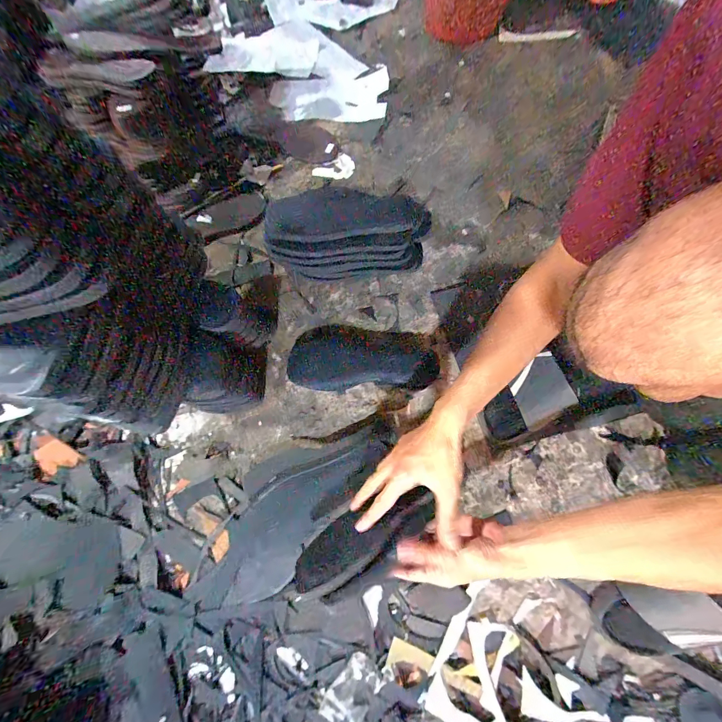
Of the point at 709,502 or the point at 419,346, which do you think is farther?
the point at 419,346

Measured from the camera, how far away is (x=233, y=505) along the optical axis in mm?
532

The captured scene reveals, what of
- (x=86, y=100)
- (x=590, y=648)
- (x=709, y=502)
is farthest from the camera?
(x=86, y=100)

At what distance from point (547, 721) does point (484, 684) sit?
9.0 cm

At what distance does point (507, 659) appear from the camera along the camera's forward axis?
19.11 inches

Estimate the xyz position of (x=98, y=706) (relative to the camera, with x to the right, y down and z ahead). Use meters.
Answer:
(-0.358, 0.472, 0.456)

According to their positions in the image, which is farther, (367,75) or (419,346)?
(367,75)

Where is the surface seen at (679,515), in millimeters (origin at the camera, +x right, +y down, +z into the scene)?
(286, 138, 300)

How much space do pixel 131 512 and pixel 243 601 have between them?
0.230 m

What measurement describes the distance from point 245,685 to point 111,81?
0.938 meters

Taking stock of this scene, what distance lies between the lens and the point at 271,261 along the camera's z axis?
2.197 feet

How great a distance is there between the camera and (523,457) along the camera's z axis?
20.72 inches

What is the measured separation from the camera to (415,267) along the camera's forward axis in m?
0.641

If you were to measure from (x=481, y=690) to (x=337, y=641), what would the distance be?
212 mm

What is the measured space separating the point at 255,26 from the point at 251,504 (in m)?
1.167

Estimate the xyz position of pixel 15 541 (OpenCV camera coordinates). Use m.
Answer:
(-0.538, 0.281, 0.520)

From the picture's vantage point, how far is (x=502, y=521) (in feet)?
1.652

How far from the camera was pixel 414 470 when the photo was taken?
1.293 feet

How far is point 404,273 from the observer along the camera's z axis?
640mm

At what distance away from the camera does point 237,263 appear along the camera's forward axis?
2.175ft

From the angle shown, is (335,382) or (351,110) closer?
(335,382)

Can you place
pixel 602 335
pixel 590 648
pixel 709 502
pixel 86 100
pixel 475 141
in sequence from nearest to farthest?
pixel 602 335
pixel 709 502
pixel 590 648
pixel 86 100
pixel 475 141

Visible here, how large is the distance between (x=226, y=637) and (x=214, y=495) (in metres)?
0.203
